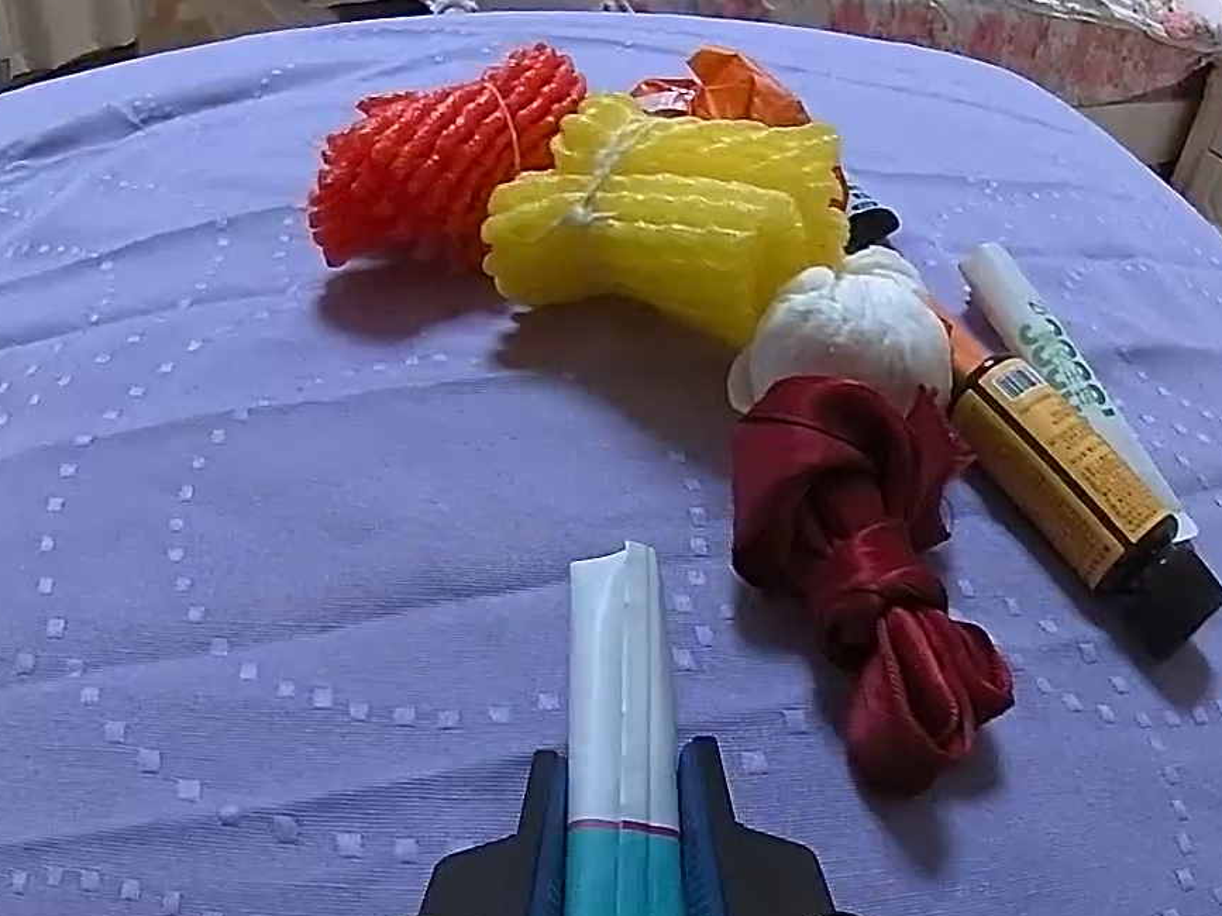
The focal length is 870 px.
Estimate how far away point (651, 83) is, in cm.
23.2
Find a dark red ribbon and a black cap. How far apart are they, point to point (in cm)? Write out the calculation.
Dark red ribbon: at (840, 485), depth ≈ 14.0 cm
Black cap: at (1177, 592), depth ≈ 14.2 cm
Difference across the image ≈ 7.3 cm
Depth difference = 14.2 - 14.0 = 0.2 cm
Straight-line distance = √(difference across the image² + depth difference²) = √(7.3² + 0.2²) = 7.3 cm
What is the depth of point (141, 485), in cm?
15.7
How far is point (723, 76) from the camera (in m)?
0.209
